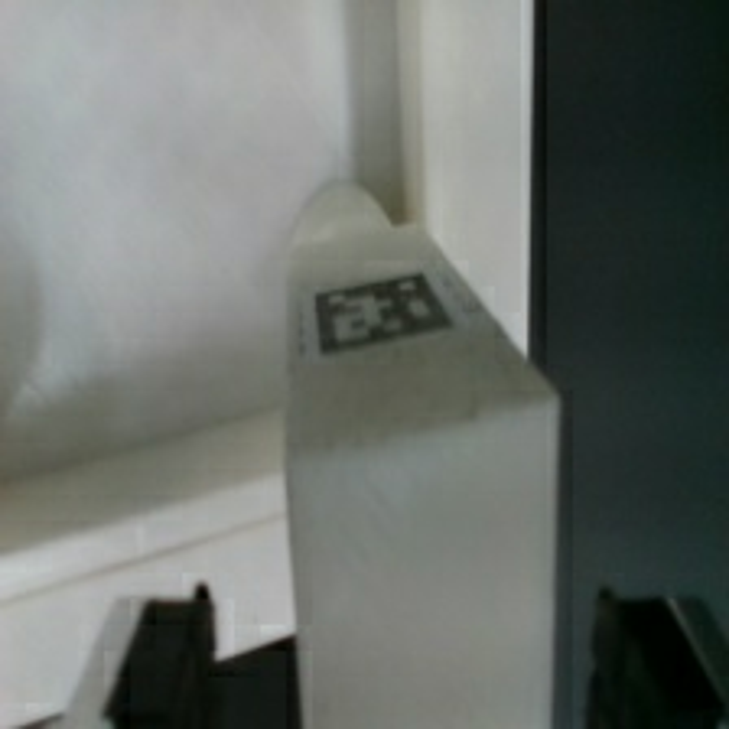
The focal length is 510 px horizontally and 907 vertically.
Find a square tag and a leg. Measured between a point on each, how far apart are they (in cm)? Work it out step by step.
Square tag: pixel (375, 314), depth: about 8.6 cm
Leg: pixel (418, 489), depth: about 6.1 cm
Gap across the image: about 1.4 cm
Depth gap = 8.6 - 6.1 = 2.5 cm
Total distance = sqrt(gap across the image^2 + depth gap^2) = sqrt(1.4^2 + 2.5^2) = 2.9 cm
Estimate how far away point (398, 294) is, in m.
0.091
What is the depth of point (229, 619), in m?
0.137
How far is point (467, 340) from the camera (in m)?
0.075
